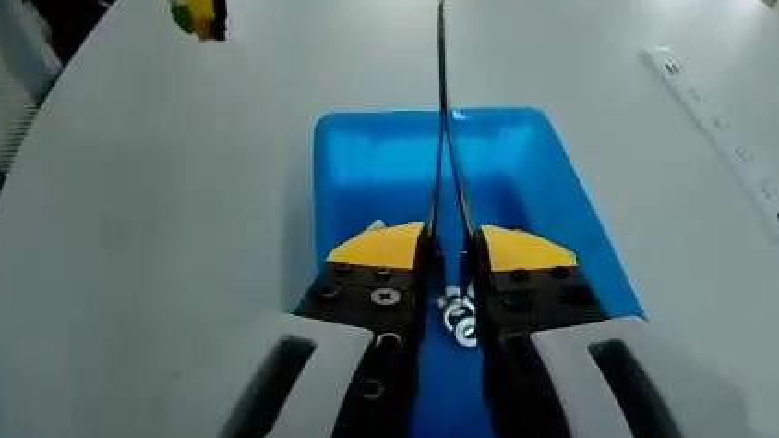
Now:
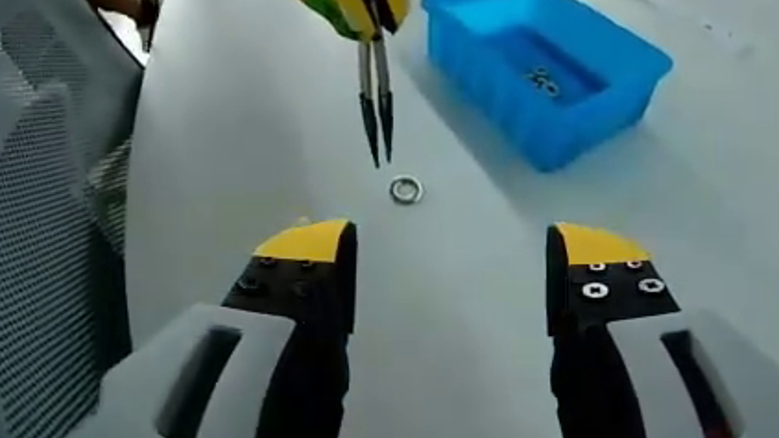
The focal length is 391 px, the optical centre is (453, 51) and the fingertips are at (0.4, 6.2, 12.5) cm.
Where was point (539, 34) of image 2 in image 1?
[518, 193]
